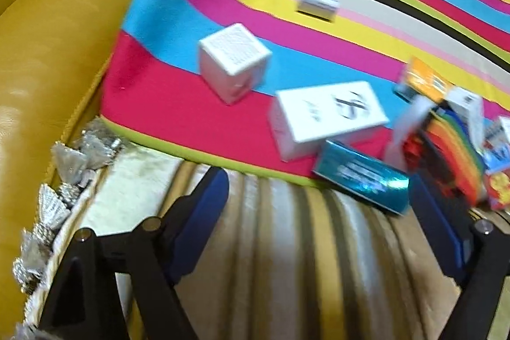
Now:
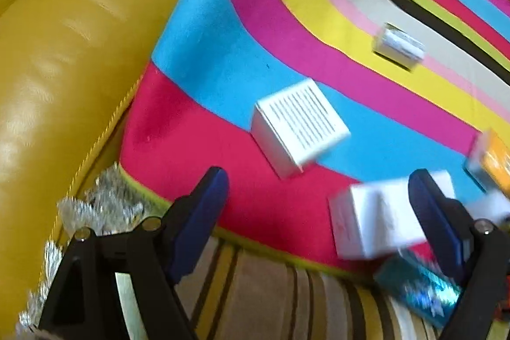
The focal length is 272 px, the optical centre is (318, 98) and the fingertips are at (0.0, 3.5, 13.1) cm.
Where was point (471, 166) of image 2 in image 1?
[399, 88]
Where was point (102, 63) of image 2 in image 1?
[83, 41]
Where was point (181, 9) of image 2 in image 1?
out of view
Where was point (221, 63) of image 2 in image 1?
[173, 28]
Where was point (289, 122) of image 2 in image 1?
[224, 50]
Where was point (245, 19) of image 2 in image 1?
out of view
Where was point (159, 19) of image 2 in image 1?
[122, 7]
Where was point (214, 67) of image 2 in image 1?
[168, 31]
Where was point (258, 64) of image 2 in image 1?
[202, 28]
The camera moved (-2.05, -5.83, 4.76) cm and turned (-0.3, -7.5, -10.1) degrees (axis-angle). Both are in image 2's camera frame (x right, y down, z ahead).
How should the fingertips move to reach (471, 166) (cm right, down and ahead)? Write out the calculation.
In image 1: (399, 88)
Lens distortion: too large to triangulate
Depth by eye ≈ 22.0 cm
Right of the camera ≈ 14.3 cm
Down from the camera ≈ 6.4 cm
Offset = (right, down, depth) - fingertips = (14.3, 6.4, 22.0) - (0.0, 3.5, 13.1) = (14.3, 2.9, 8.9) cm
Would closing now pinch that exact spot? no
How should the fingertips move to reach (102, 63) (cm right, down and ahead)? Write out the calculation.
In image 1: (83, 41)
Lens distortion: too large to triangulate
Depth by eye ≈ 13.8 cm
Right of the camera ≈ -14.4 cm
Down from the camera ≈ -2.3 cm
Offset = (right, down, depth) - fingertips = (-14.4, -2.3, 13.8) - (0.0, 3.5, 13.1) = (-14.4, -5.8, 0.7) cm
Would closing now pinch that exact spot? no
